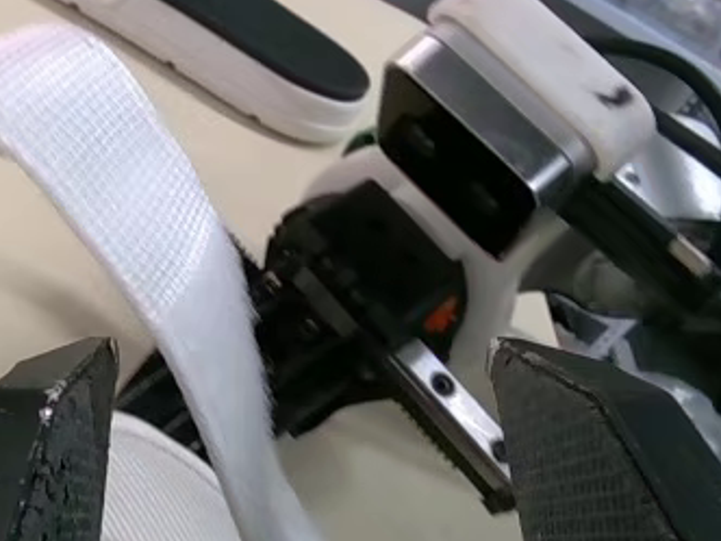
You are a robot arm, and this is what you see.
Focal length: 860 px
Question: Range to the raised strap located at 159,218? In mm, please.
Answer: 89 mm

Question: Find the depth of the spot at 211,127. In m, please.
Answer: 0.355 m

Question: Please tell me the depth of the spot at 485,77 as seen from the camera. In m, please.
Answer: 0.166 m

